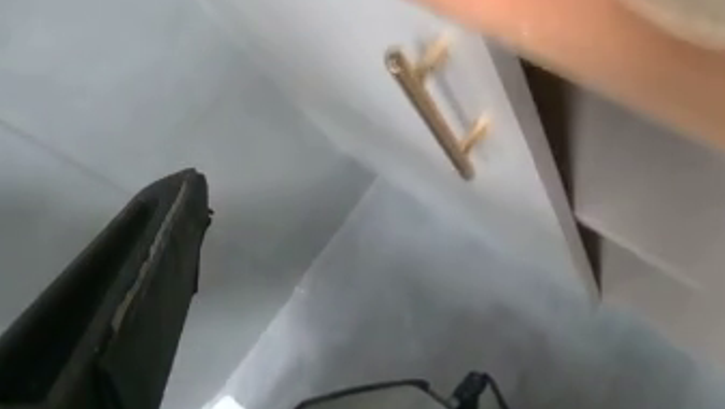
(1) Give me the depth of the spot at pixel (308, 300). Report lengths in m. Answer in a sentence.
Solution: The spot at pixel (308, 300) appears at a camera distance of 1.164 m.
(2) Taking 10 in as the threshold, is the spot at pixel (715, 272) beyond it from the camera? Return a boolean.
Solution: true
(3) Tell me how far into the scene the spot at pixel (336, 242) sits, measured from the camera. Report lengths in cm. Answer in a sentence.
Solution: The camera is separated from the spot at pixel (336, 242) by 111.7 cm.
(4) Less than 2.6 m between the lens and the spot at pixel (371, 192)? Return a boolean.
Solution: true
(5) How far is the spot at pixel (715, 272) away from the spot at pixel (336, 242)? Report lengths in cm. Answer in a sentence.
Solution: The real-world distance between the spot at pixel (715, 272) and the spot at pixel (336, 242) is approximately 66.0 cm.
